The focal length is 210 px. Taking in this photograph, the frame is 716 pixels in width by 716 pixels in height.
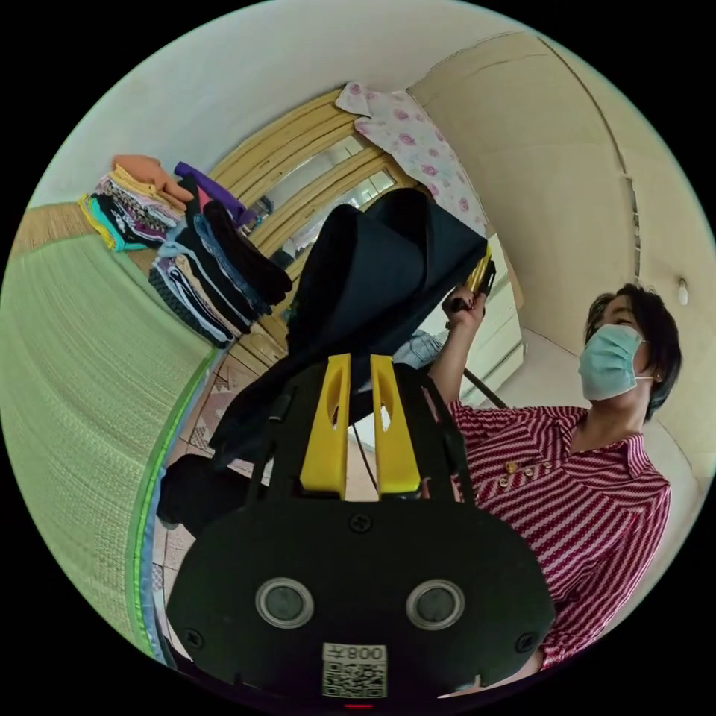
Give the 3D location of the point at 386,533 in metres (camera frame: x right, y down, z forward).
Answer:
(0.006, 0.044, 0.045)

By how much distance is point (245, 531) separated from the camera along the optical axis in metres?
0.042

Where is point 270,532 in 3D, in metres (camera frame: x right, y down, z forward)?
(-0.025, 0.046, 0.043)

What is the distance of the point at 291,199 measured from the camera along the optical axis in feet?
4.422

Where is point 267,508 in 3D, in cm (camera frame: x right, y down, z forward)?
(-2.8, 4.1, 4.9)

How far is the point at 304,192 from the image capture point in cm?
134.7

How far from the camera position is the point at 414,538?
4.3cm

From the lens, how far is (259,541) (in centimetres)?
4.0

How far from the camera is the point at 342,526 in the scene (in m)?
0.046

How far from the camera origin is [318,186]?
1345mm

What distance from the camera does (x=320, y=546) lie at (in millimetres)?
42

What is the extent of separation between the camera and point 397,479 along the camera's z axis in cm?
6.4
